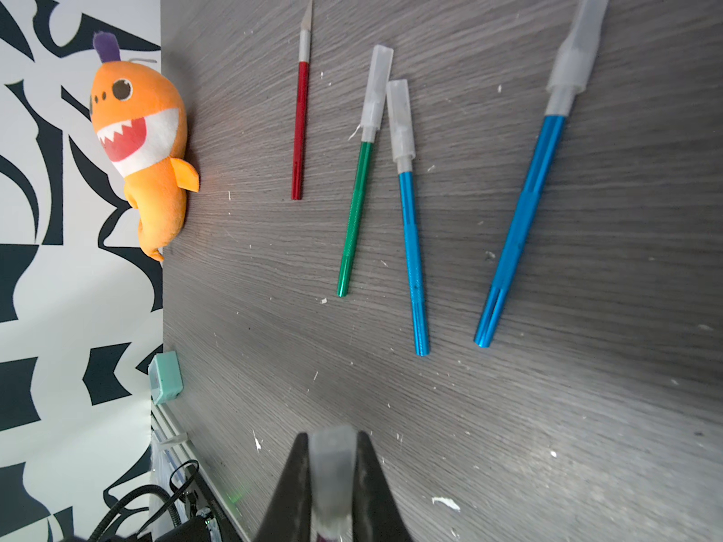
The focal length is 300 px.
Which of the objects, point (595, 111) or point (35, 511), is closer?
point (595, 111)

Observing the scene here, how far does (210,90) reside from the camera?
0.35 m

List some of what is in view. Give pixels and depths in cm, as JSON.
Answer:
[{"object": "cap", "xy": [333, 469], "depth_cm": 7.9}]

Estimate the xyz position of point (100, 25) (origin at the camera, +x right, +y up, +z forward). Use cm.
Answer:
(-41.7, 36.5, 45.0)

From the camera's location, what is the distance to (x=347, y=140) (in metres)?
0.21

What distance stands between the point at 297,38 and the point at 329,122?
0.266 feet

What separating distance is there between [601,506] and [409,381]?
0.297ft

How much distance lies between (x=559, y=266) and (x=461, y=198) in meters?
0.05

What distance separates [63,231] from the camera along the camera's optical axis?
1.470ft

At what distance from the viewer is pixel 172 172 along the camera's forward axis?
1.209 ft

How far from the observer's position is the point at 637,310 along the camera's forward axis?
0.390 ft

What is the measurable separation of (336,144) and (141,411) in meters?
0.65

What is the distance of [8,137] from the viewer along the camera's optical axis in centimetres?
39.3

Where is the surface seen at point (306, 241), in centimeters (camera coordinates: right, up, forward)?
(-4.6, 2.2, 24.2)

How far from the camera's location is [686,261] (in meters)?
0.11

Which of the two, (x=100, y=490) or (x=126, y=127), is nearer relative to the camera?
(x=126, y=127)

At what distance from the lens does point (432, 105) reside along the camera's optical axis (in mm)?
167

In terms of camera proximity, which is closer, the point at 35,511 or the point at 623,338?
the point at 623,338
